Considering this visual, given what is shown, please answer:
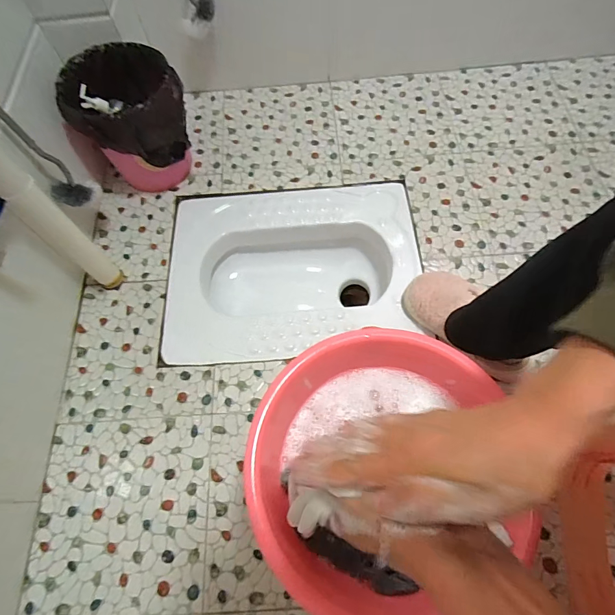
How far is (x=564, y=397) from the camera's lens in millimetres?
233

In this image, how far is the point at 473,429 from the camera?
241mm

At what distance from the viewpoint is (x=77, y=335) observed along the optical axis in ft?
2.666

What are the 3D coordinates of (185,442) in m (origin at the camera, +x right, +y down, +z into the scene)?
(-0.223, 0.248, 0.712)

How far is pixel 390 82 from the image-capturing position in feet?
3.539

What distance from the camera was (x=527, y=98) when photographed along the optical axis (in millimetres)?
1029

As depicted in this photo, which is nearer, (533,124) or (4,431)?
(4,431)

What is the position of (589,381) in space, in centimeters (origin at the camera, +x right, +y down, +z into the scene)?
(16.7, 4.4, 23.1)

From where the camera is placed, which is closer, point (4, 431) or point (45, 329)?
point (4, 431)

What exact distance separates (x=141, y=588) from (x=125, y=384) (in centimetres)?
34.2

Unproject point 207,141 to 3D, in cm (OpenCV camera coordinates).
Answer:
(-26.1, -43.5, 102.2)

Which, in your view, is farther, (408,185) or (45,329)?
(408,185)

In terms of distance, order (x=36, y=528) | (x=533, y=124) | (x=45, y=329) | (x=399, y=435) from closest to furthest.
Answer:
(x=399, y=435), (x=36, y=528), (x=45, y=329), (x=533, y=124)

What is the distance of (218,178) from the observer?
0.976 m

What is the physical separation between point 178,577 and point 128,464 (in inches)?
8.06

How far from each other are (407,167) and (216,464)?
0.790m

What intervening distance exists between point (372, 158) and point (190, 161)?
1.529ft

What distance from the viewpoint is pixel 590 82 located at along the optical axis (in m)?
1.034

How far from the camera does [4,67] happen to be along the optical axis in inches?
30.92

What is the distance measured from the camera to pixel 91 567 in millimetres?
633

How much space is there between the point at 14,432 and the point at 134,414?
0.659 ft

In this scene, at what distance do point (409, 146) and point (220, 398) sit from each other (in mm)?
756

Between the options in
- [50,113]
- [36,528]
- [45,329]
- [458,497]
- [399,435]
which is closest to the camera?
[458,497]
